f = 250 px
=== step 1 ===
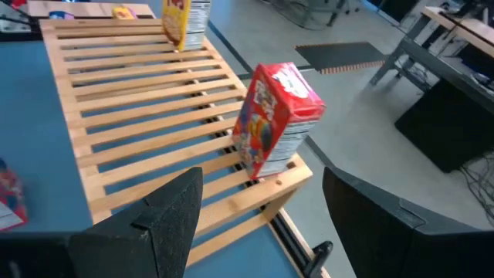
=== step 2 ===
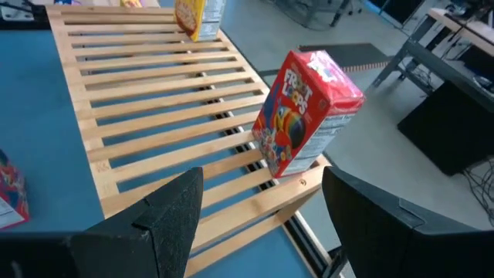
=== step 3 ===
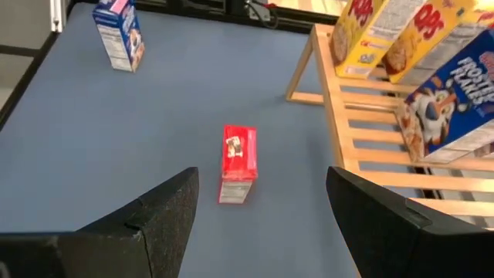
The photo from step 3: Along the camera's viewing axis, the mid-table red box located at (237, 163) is 29.4 centimetres out.
